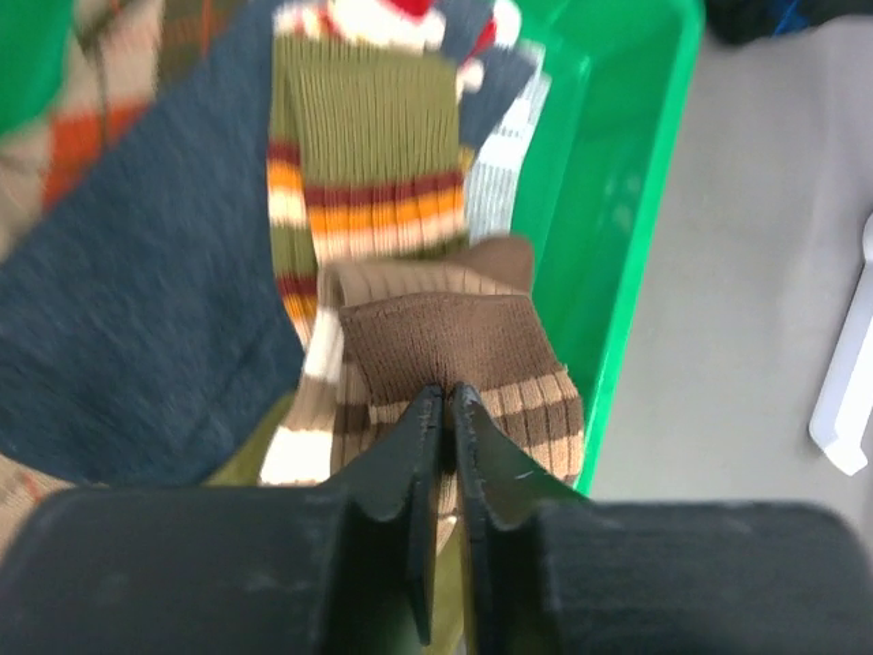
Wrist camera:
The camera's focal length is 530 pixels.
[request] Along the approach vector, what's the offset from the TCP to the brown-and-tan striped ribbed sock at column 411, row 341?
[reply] Approx. 10 mm
